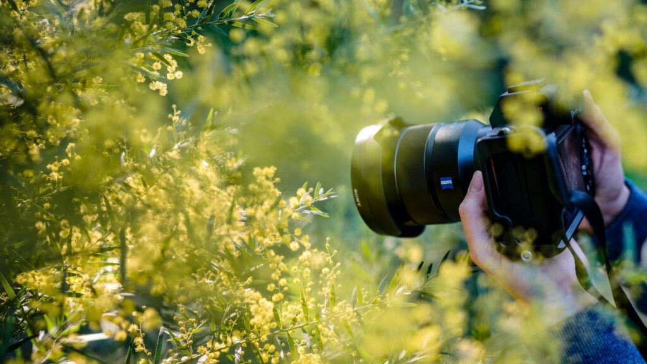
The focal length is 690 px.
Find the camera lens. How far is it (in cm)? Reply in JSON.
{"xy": [412, 174], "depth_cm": 60.2}
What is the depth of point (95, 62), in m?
0.404
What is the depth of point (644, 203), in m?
0.752
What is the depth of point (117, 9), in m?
0.424
